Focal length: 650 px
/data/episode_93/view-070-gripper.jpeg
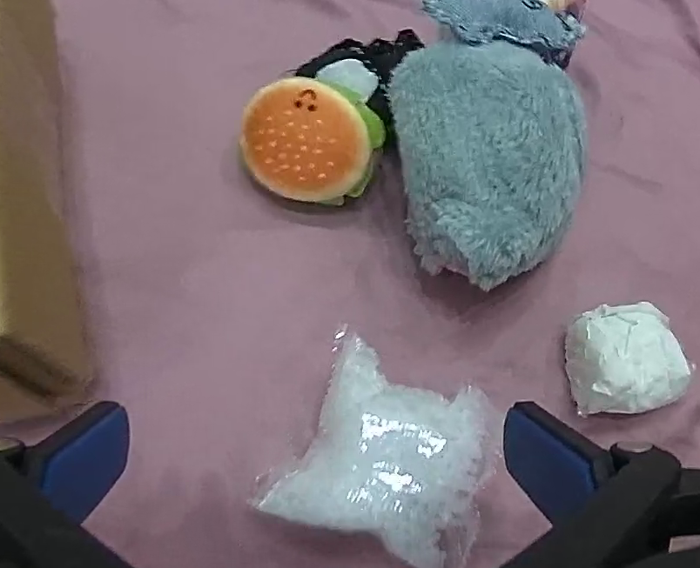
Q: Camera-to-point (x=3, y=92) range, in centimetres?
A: 18.8
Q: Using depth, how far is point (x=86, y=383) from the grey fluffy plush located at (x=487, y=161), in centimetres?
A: 16.3
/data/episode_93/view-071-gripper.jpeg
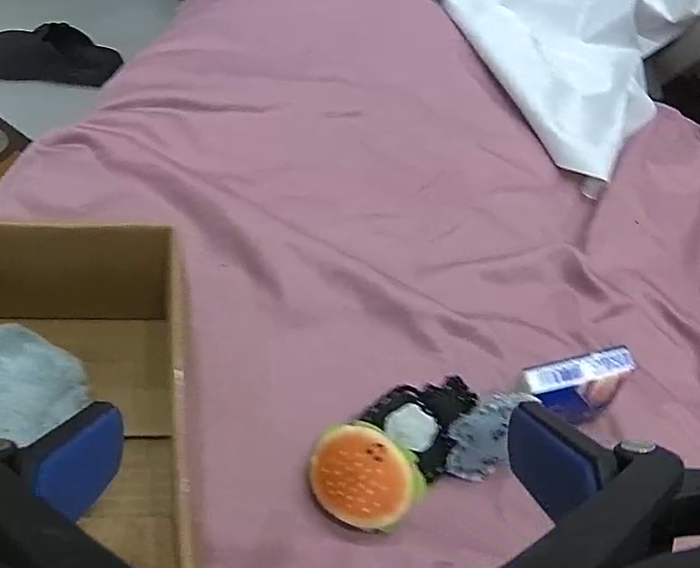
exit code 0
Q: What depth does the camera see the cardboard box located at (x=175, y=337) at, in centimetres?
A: 26.5
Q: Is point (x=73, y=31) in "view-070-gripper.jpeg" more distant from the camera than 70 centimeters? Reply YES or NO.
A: NO.
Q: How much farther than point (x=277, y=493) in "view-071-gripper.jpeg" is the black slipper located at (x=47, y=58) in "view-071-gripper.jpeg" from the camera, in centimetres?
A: 70.6
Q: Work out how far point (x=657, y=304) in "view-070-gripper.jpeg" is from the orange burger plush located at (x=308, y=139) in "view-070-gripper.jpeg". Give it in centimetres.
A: 16.6
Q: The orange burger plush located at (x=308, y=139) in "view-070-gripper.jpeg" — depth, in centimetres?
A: 25.2
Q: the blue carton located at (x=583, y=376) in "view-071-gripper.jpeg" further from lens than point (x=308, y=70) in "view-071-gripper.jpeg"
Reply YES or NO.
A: NO.
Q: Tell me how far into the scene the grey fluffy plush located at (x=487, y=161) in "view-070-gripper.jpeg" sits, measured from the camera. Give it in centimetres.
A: 21.8
